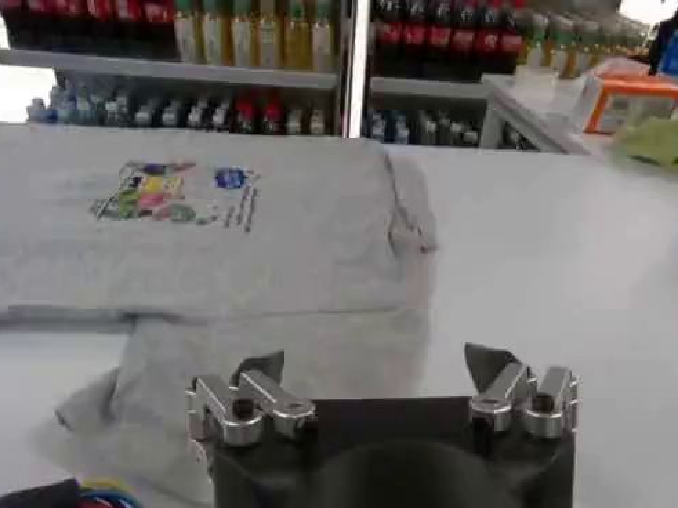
Q1. Depth order question: does the surface at (206, 304) come after the surface at (100, 378) going away from the camera? (Y/N)
A1. Y.

Q2. How far away does the surface at (445, 178) sit from the point where this was shot? Give it in meters. Leave out the unit.
A2. 0.55

Q3. Depth to the surface at (437, 142), please. Give it in meters. Leave out the unit.
A3. 1.41

Q4. How far does the surface at (170, 94) lie from the point of view of this shot? Give it in meters. Leave out the unit.
A4. 1.54

